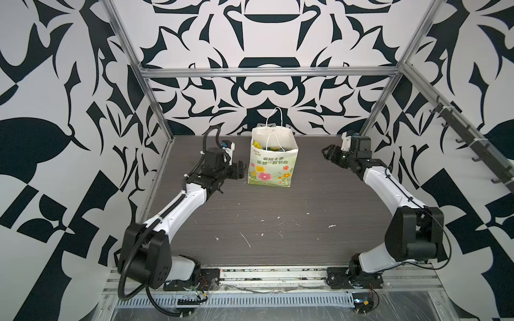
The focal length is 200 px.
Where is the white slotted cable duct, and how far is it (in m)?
(340, 299), 0.717 m
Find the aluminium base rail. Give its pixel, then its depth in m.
(421, 278), 0.765 m
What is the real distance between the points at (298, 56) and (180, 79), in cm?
57.7
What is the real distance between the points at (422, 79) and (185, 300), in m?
1.25
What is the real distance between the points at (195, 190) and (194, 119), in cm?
72.4
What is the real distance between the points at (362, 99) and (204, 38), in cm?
84.8
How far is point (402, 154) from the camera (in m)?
0.94
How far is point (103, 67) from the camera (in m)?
0.74
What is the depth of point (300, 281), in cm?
75.6
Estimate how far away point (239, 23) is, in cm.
81.0
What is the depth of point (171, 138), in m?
1.27
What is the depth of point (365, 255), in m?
0.64
